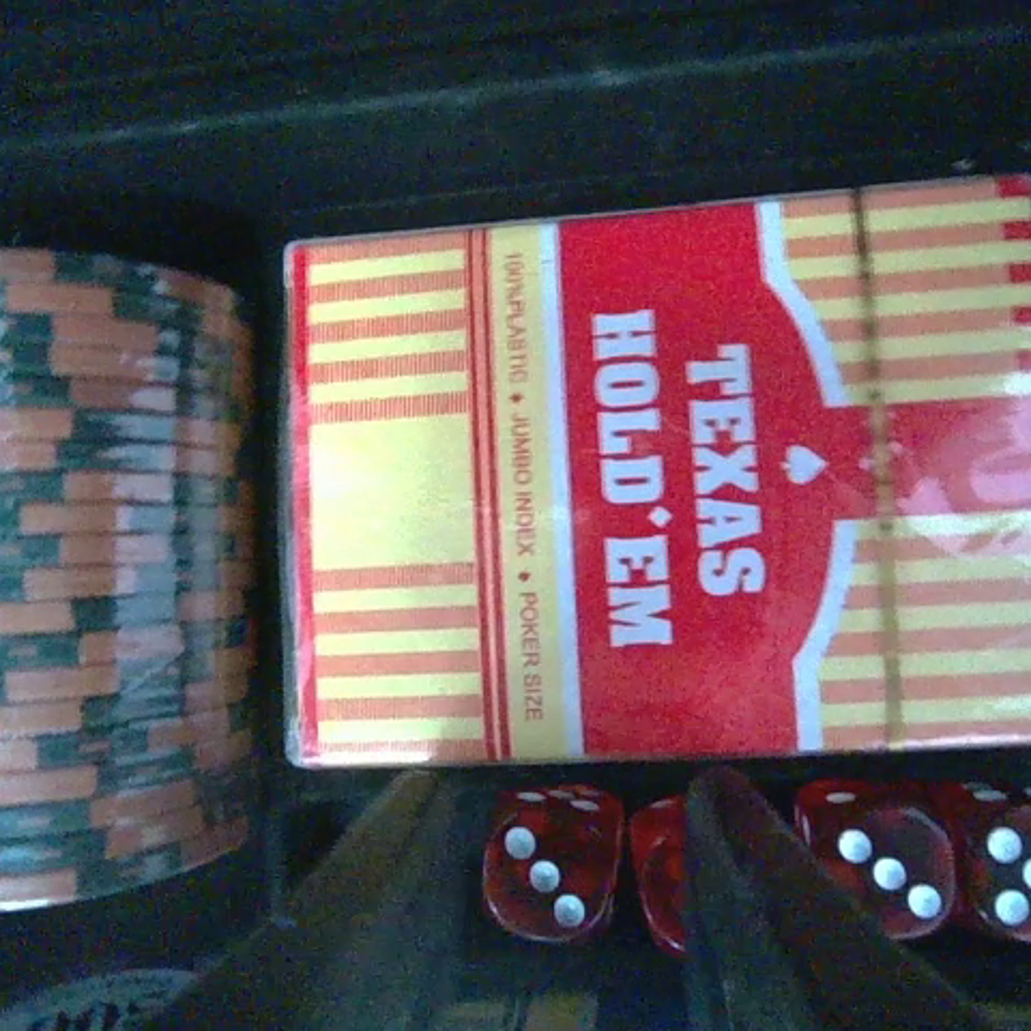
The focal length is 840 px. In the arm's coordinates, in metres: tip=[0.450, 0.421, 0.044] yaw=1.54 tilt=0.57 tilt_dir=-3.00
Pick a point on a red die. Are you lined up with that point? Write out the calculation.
Red die: pixel (550, 860)
Spot straight below the gripper: (575, 798)
Error right in the image ≈ -0.003 m
Error up in the image ≈ -0.007 m
Image right, in the arm's axes = (cos(yaw), sin(yaw)) = (cos(1.54), sin(1.54)) = (0.031, 1.000)
Image up, in the arm's axes = (-sin(yaw), cos(yaw)) = (-1.000, 0.031)
Move = error right * image right + error up * image up = -0.003 * (0.031, 1.000) + (-0.007) * (-1.000, 0.031) = (0.007, -0.003) m
New position = tip + move = (0.450, 0.421) + (0.007, -0.003) = (0.457, 0.418) m
Length of the move = sqrt(0.007^2 + (-0.003)^2) = 0.008 m
Lined up (within 0.02 m)? 0.008 < 0.02, so yes
